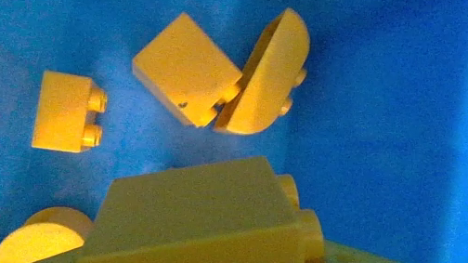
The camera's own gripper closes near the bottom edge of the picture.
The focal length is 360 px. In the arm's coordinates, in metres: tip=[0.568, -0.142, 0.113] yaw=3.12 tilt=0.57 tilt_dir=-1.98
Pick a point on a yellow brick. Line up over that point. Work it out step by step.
Yellow brick: at (192, 256)
Going straight down, the gripper lands at: (215, 257)
Gap right in the image ≈ -0.011 m
Gap up in the image ≈ 0.011 m
Image right, in the arm's axes = (cos(yaw), sin(yaw)) = (cos(3.12), sin(3.12)) = (-1.000, 0.022)
Image up, in the arm's axes = (-sin(yaw), cos(yaw)) = (-0.022, -1.000)
Move = gap right * image right + gap up * image up = -0.011 * (-1.000, 0.022) + 0.011 * (-0.022, -1.000) = (0.011, -0.011) m
New position = tip + move = (0.568, -0.142) + (0.011, -0.011) = (0.579, -0.153) m
Length of the move = sqrt(0.011^2 + (-0.011)^2) = 0.016 m
Lined up already (within 0.02 m)? 0.016 < 0.02, so yes
